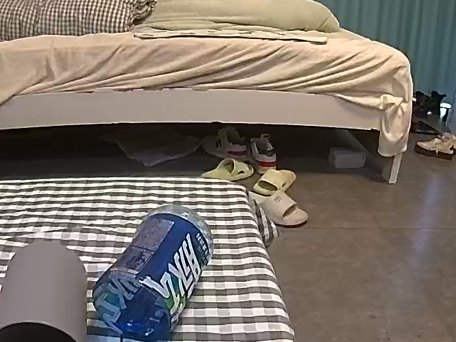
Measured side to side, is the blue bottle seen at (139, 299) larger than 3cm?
Yes.
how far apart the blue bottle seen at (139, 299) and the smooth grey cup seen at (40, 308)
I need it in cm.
approx 7.2cm
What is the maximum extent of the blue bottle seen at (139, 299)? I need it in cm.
I make the blue bottle seen at (139, 299) about 12.2cm.
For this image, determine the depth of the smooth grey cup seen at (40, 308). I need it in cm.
About 26.3cm from the camera.
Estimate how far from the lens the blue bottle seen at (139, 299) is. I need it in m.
I'd estimate 0.300m.
